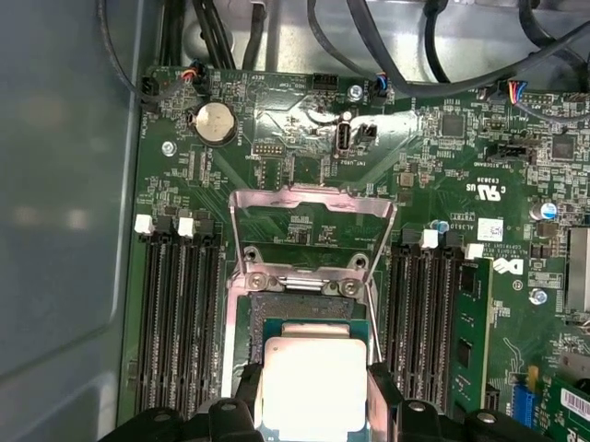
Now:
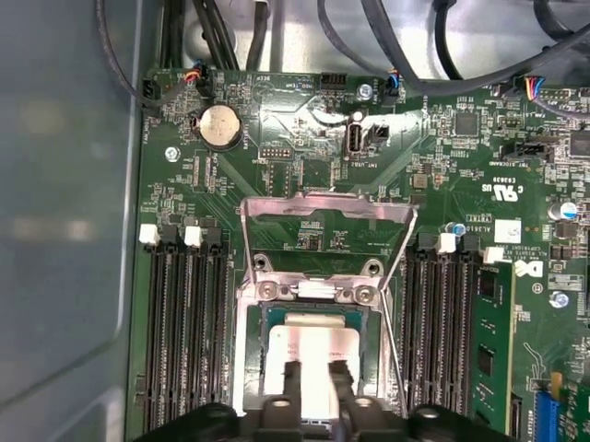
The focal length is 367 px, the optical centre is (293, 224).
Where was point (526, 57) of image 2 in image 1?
[511, 62]
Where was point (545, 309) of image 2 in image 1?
[524, 306]
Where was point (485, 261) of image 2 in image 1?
[466, 258]
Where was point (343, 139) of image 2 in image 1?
[333, 138]
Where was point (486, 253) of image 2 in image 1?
[467, 250]
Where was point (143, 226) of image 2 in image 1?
[138, 216]
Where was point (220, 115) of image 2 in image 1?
[216, 112]
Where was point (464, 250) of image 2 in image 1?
[446, 246]
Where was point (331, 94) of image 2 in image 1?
[322, 94]
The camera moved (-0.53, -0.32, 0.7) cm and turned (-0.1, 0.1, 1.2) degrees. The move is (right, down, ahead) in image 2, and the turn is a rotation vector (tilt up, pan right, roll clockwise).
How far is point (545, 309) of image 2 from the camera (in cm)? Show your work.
In image 1: (524, 306)
Lens distortion: small
Corrected for the turn = (524, 306) rotated by (0.1, -0.1, -1.2) degrees = (525, 300)
Disparity in x = 525 − 545 = -20 px
Pixels from centre = 525 − 293 = 232 px
Depth = (focal length × move right − pixels from centre × move ahead) ÷ disparity = (367 × (-0.53) − 232 × 0.7) ÷ (-20) = (-194.51 − 162.4) ÷ (-20) = -356.91 ÷ (-20) = 17.8 cm
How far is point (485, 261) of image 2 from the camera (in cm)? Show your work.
In image 1: (466, 258)
Lens distortion: small
Corrected for the turn = (466, 258) rotated by (0.1, -0.1, -1.2) degrees = (466, 254)
Disparity in x = 466 − 485 = -19 px
Pixels from centre = 466 − 293 = 173 px
Depth = (focal length × move right − pixels from centre × move ahead) ÷ disparity = (367 × (-0.53) − 173 × 0.7) ÷ (-19) = (-194.51 − 121.1) ÷ (-19) = -315.61 ÷ (-19) = 16.6 cm
